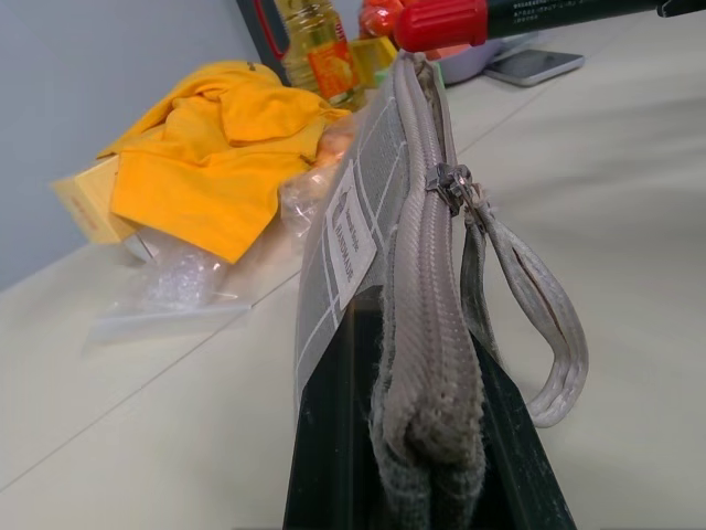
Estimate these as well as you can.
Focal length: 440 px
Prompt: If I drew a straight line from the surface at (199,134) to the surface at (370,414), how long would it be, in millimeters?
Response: Around 372 millimeters, point to point.

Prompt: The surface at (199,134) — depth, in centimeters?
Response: Close to 38.0 centimeters.

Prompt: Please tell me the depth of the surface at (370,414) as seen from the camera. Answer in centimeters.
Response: 6.2 centimeters, roughly.

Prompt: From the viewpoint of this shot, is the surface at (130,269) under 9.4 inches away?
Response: No

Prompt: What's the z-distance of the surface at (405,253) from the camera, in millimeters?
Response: Maybe 72 millimeters.

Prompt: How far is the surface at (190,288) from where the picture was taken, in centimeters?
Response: I'd estimate 30.1 centimeters.

